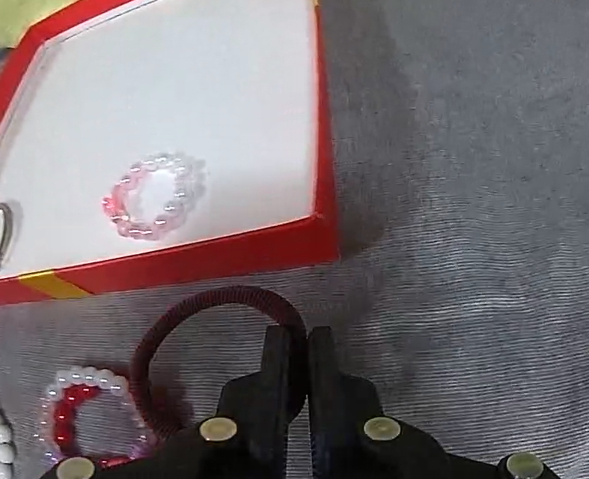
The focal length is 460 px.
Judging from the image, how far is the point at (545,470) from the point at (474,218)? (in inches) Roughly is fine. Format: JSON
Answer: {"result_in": 5}
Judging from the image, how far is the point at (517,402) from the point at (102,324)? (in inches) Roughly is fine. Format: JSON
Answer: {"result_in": 7}
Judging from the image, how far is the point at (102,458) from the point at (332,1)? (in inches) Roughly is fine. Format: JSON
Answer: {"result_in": 11}
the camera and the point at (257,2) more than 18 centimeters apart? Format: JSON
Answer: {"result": true}
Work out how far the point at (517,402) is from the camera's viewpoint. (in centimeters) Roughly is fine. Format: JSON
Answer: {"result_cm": 13}
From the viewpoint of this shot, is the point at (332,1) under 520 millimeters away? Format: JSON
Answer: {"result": true}
